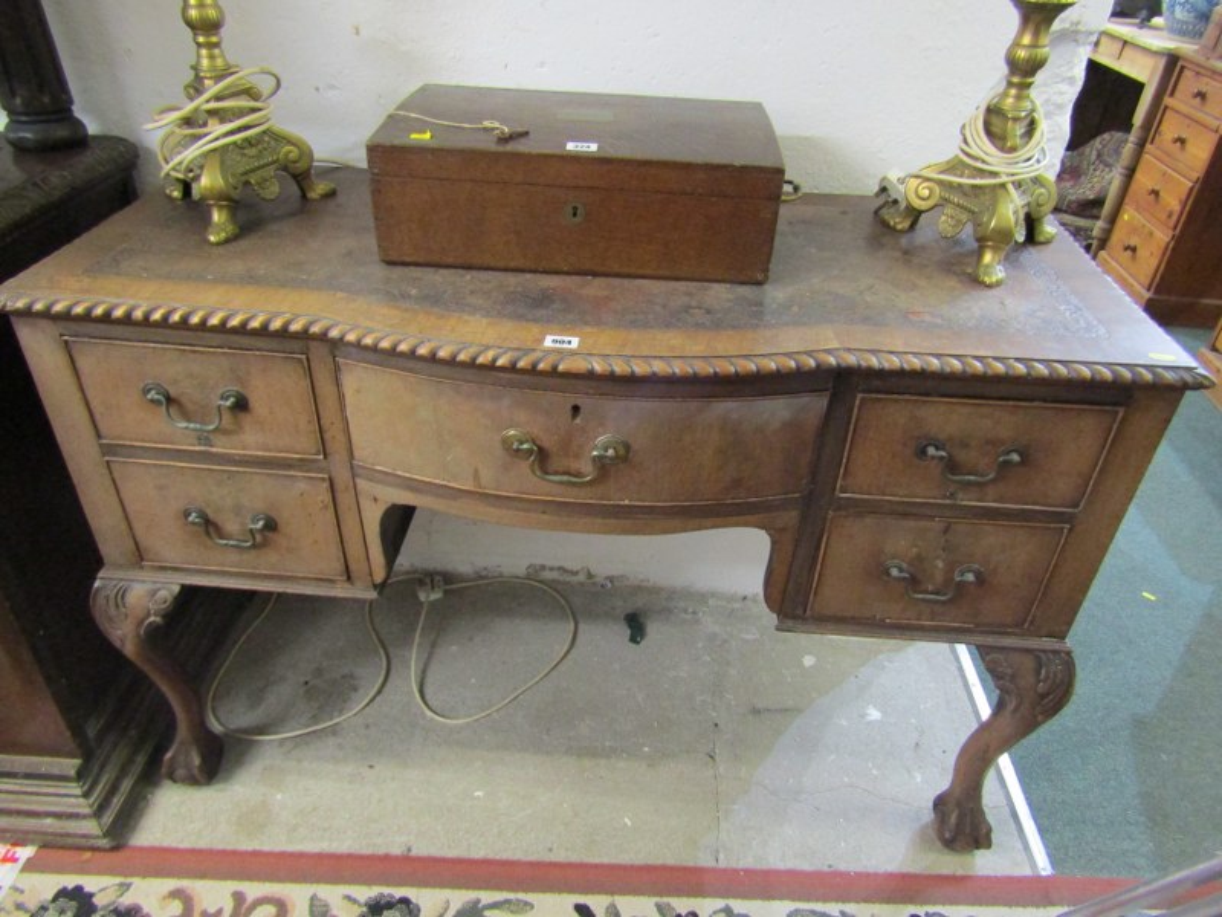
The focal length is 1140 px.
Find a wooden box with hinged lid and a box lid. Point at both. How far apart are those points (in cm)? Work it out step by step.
Wooden box with hinged lid: at (578, 182), depth ≈ 113.0 cm
Box lid: at (581, 142), depth ≈ 113.9 cm
Offset across the image ≈ 4.2 cm
Depth offset = 113.9 - 113.0 = 0.9 cm
Straight-line distance = √(offset across the image² + depth offset²) = √(4.2² + 0.9²) = 4.3 cm
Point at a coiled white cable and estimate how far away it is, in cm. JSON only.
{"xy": [214, 119], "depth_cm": 122.5}
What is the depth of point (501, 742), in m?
1.568
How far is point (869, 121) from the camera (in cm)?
140.8
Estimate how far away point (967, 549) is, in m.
1.189
